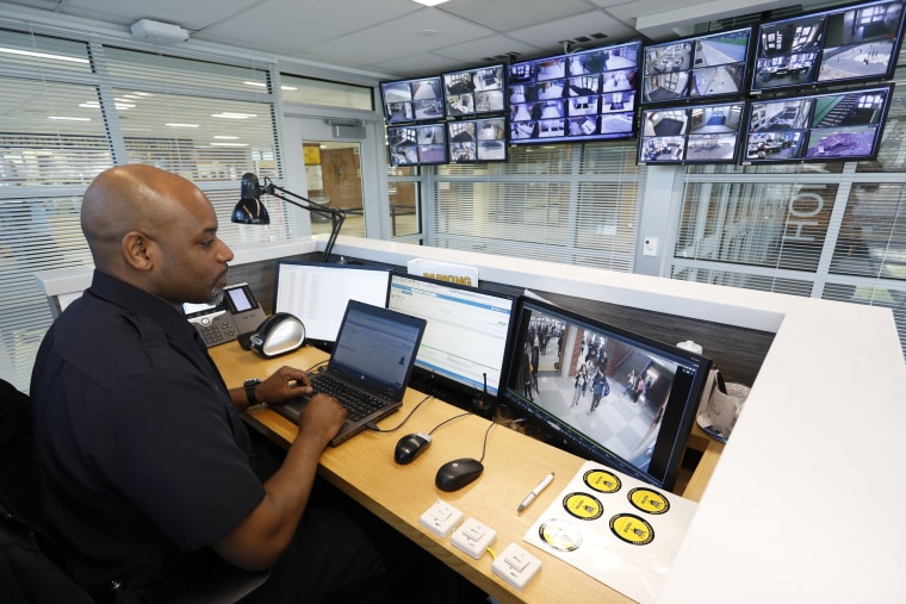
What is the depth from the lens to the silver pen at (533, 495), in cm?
89.3
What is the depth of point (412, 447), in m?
1.035
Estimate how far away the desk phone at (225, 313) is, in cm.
189.7
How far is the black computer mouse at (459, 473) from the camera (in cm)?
93.5
